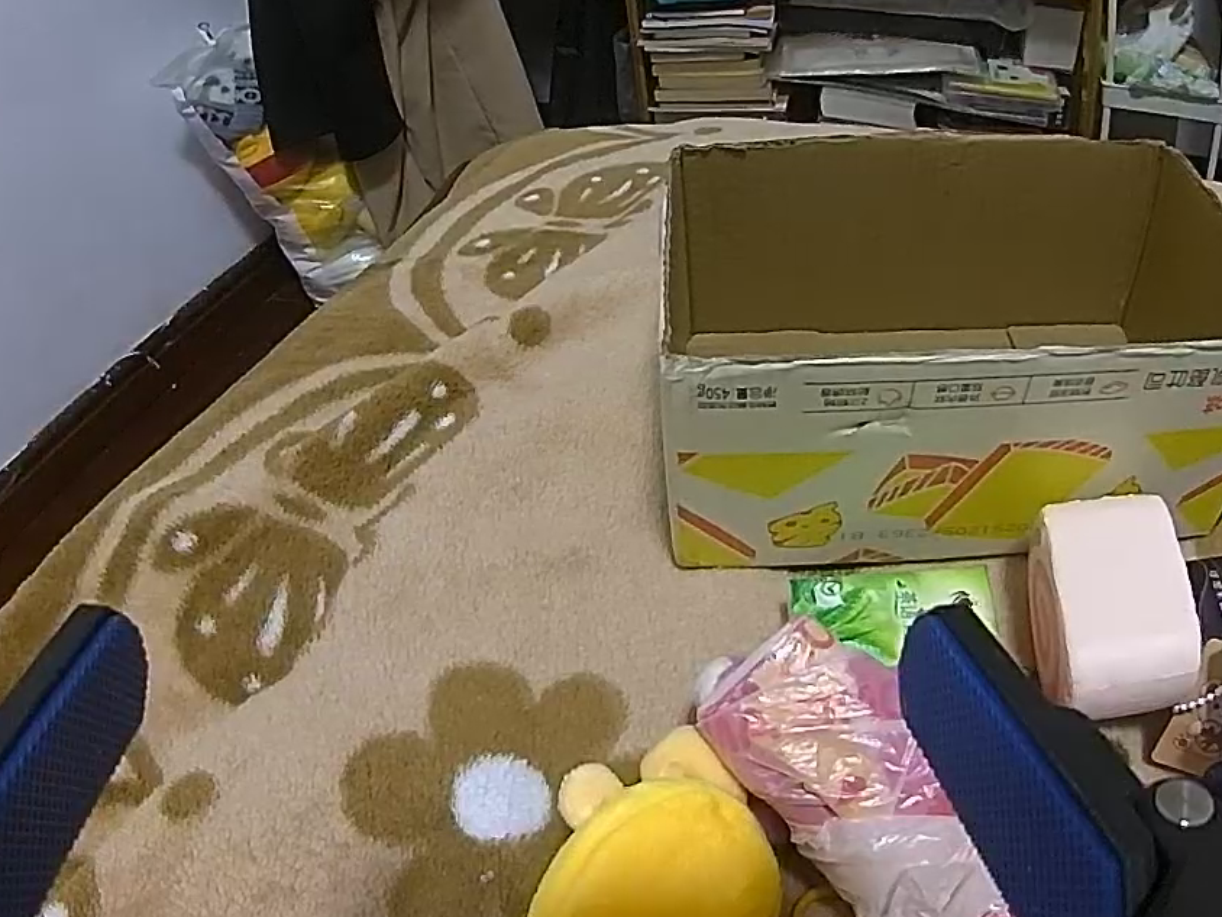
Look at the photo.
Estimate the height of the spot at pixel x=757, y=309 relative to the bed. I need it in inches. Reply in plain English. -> It's 1.5 inches up.
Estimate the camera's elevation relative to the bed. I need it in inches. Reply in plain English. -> The camera is at 11.0 inches.
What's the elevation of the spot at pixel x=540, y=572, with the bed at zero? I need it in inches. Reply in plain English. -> It's 0.0 inches up.
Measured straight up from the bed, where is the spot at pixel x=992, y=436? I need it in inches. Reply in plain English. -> Its height is 3.2 inches.
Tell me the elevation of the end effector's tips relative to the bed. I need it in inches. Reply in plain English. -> The drop is 7.0 inches.
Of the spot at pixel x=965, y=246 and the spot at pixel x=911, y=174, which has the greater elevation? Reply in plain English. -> It's the spot at pixel x=911, y=174.
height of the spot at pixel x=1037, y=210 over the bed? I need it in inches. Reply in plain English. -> It's 3.8 inches up.
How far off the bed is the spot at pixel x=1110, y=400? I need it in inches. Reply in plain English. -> It's 3.8 inches up.
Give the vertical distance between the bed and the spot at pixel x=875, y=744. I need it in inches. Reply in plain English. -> Its height is 2.4 inches.
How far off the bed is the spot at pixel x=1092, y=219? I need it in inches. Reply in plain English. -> Its height is 3.6 inches.
